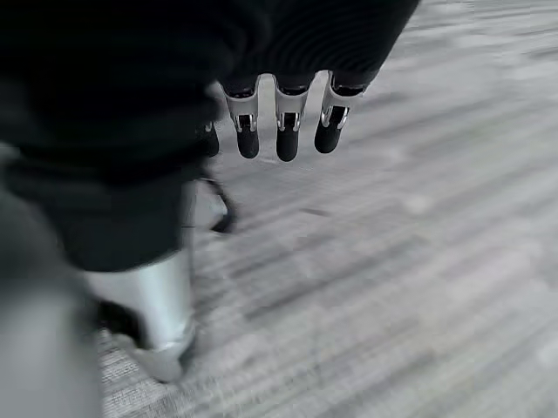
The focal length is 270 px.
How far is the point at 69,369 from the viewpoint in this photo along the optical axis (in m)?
0.142

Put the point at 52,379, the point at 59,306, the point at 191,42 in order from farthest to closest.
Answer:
the point at 59,306 → the point at 52,379 → the point at 191,42

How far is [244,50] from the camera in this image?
5.5cm

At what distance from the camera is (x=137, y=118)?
0.171 ft

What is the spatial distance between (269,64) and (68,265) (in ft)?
0.668

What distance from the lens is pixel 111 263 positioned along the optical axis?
100mm

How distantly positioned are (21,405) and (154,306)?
0.414 feet

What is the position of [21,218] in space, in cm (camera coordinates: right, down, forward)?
(-16.9, -0.2, 19.1)

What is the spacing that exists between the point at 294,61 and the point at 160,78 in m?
0.033

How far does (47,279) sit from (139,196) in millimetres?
177

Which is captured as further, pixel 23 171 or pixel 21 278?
pixel 21 278

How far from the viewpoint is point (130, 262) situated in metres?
0.101

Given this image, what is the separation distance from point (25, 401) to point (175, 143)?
8.88 inches

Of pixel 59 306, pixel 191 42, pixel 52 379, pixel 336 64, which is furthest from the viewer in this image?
pixel 59 306

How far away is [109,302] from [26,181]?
0.102 metres

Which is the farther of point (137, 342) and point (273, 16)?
point (137, 342)

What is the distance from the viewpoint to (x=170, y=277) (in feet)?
0.456

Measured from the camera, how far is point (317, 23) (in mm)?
52

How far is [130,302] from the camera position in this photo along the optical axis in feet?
0.470

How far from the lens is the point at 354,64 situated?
69mm

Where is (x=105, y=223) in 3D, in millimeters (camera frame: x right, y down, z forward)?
(-44, 0, 76)

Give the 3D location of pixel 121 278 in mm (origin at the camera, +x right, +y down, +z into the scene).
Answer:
(-60, 24, 116)

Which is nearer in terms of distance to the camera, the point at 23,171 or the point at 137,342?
the point at 23,171
